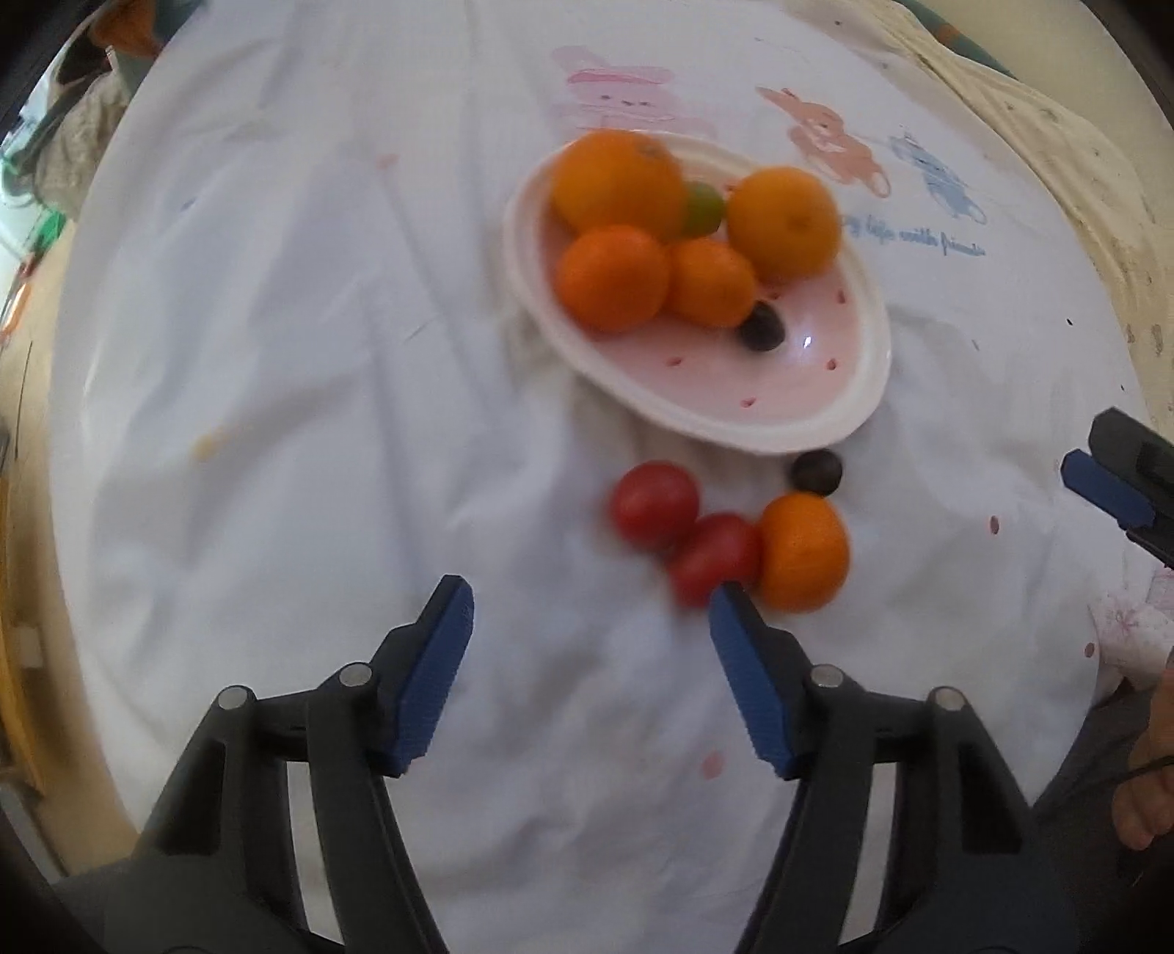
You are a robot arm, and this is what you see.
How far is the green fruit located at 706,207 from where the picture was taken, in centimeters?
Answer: Close to 19.4 centimeters.
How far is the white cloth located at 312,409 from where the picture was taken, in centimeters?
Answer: Close to 13.8 centimeters.
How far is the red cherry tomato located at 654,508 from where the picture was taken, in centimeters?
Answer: Close to 14.6 centimeters.
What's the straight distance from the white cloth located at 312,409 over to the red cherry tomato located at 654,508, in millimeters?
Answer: Just about 124 millimeters.
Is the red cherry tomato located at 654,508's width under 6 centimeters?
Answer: yes
